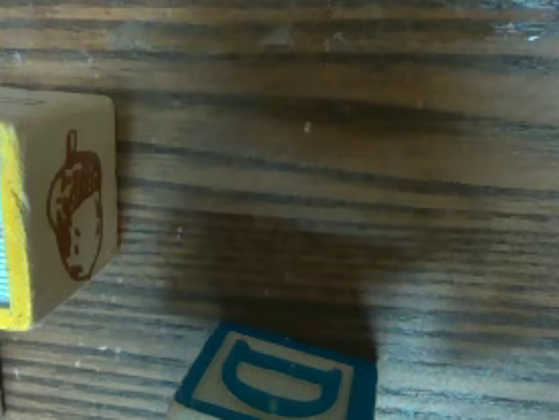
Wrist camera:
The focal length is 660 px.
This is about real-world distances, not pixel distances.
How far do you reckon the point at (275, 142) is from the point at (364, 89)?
1.7 centimeters
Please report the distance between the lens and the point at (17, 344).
12.8 centimeters.
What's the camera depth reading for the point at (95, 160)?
Roughly 10.6 centimeters.
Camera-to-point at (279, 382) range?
The camera is 10.2 centimeters from the point at (279, 382).
